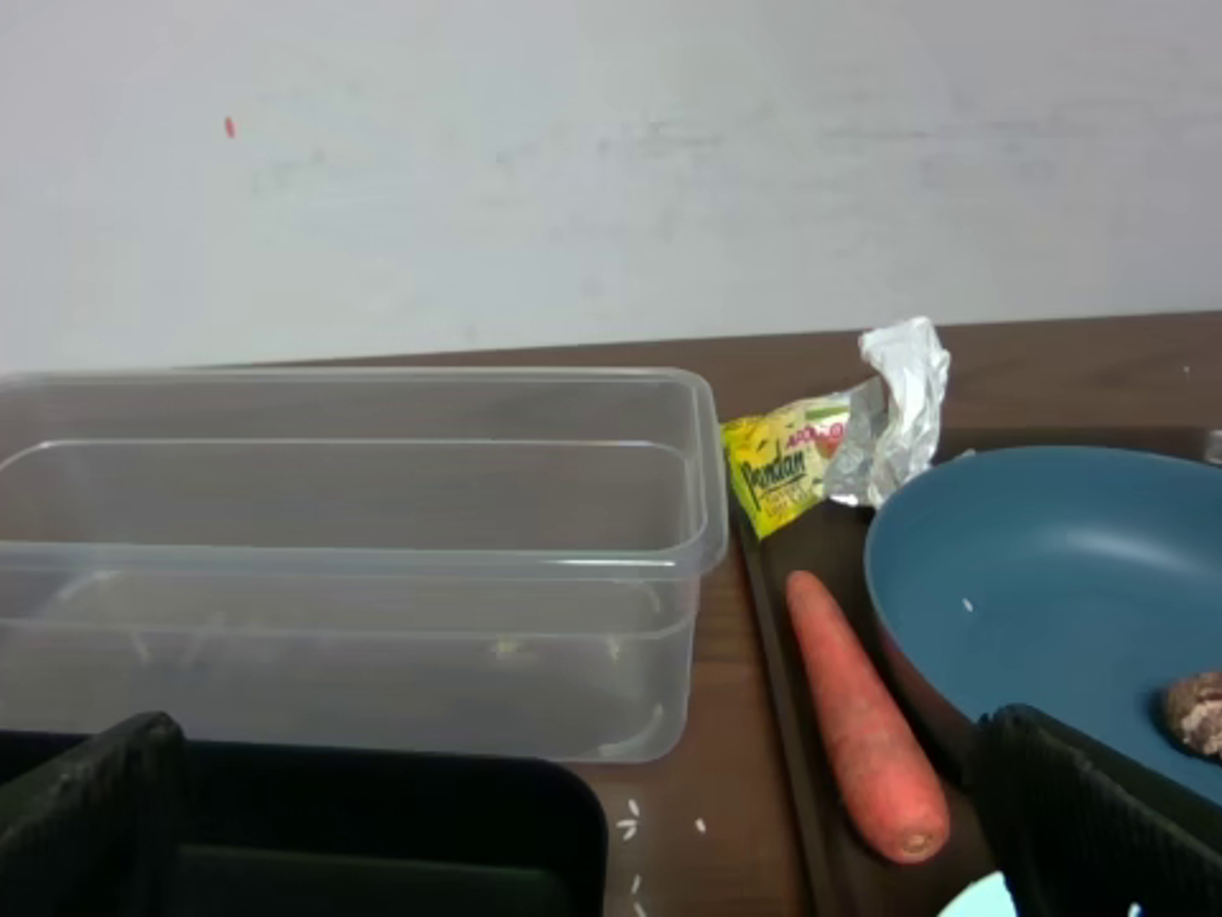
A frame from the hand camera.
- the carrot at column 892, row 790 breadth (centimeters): 2.5
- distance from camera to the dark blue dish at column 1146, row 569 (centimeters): 34.9
